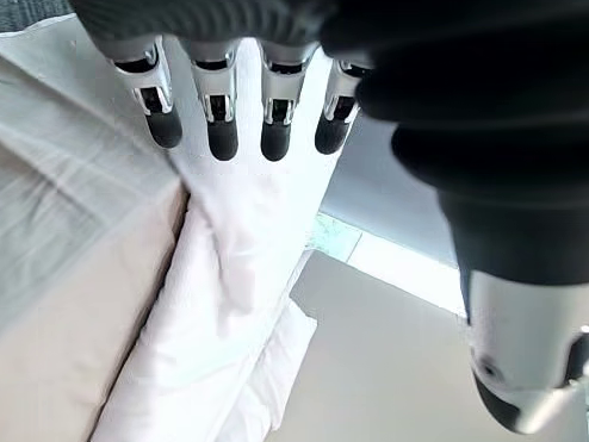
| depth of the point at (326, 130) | 6.5 inches |
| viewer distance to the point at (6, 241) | 11.4 inches |
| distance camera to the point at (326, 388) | 52.8 inches |
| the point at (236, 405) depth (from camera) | 47.4 inches |
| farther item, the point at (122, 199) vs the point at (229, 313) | the point at (229, 313) |
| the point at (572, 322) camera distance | 3.1 inches |
